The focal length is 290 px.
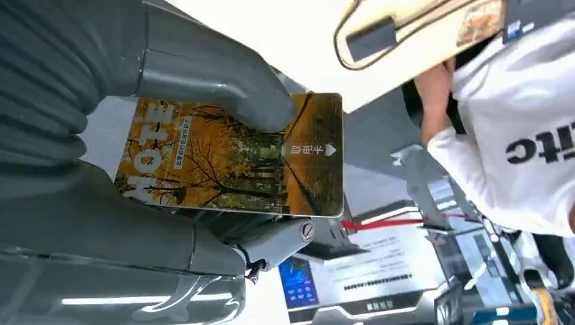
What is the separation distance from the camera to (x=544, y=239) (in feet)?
4.941

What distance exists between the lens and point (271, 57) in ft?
1.435

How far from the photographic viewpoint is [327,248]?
127.8cm

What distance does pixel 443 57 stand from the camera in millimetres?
566

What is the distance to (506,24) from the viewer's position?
1.595ft
